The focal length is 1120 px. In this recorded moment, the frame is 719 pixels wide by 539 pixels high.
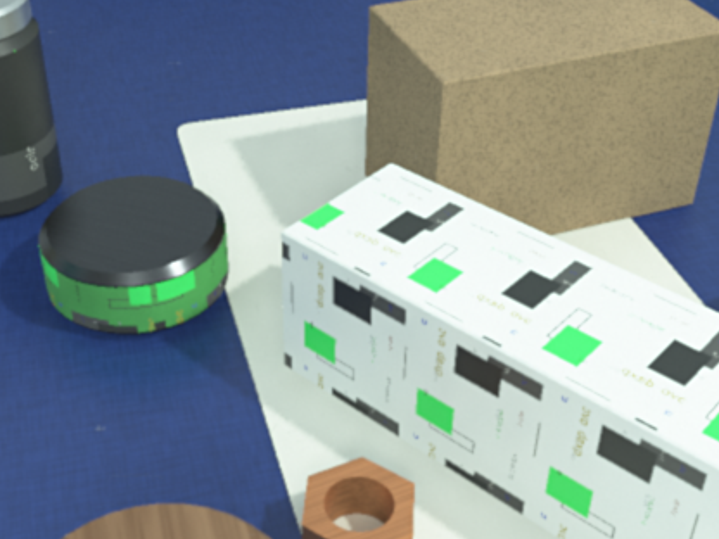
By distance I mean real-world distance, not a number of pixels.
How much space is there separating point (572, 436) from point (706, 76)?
232 mm

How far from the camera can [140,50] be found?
71.6 cm

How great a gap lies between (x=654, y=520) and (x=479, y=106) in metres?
0.201

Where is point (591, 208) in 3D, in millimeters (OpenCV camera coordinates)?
(114, -30, 558)

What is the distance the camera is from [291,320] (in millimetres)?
459

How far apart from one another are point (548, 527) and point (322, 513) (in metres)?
0.084

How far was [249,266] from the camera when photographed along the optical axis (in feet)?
1.752

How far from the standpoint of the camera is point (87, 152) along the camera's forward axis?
2.019ft

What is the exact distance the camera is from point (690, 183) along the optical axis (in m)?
0.574

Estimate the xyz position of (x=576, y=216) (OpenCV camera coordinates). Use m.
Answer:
(0.107, -0.026, 0.557)

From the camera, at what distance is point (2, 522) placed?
1.341 feet

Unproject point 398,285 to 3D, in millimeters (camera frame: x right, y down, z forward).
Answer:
(14, 6, 410)

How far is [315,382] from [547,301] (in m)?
0.113

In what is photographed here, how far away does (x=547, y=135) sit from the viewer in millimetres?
519

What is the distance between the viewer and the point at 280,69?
69.7 cm

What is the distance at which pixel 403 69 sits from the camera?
0.517 meters
